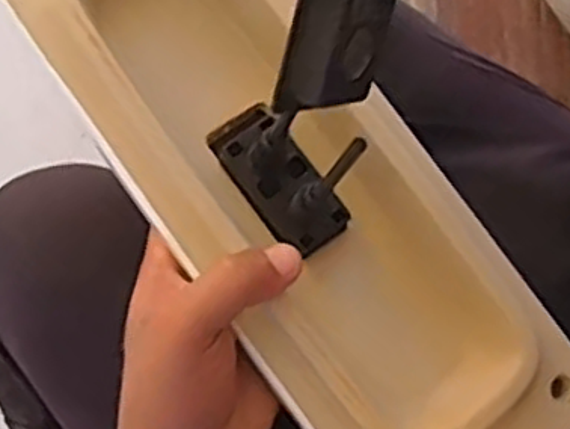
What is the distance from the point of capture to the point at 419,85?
442mm

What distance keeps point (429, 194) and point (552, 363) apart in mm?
96

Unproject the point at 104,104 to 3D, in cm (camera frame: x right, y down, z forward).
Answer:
(-7.9, -4.8, 39.4)

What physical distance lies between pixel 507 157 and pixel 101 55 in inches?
7.81

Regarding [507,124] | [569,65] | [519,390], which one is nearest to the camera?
[519,390]

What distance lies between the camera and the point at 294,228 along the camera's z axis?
41.7cm

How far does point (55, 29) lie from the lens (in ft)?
1.288

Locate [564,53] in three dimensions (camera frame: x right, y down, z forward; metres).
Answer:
(0.203, -0.116, 0.654)

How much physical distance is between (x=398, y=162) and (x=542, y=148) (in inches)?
3.46

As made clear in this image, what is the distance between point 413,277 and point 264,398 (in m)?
0.088

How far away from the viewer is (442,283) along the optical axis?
1.351 ft

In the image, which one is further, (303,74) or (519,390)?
(519,390)

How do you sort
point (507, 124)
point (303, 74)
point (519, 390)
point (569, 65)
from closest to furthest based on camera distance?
point (303, 74) → point (519, 390) → point (507, 124) → point (569, 65)

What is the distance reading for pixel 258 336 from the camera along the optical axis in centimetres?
38.4

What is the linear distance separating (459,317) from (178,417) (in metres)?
0.135

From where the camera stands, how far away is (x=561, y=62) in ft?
2.147

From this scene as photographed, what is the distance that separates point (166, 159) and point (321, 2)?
12.5cm

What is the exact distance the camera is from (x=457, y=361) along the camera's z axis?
0.405 meters

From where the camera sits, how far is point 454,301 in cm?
41.0

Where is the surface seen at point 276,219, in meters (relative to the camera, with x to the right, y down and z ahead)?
(-0.004, 0.003, 0.418)

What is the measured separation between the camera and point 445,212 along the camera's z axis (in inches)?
16.05

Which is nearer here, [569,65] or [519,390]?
[519,390]
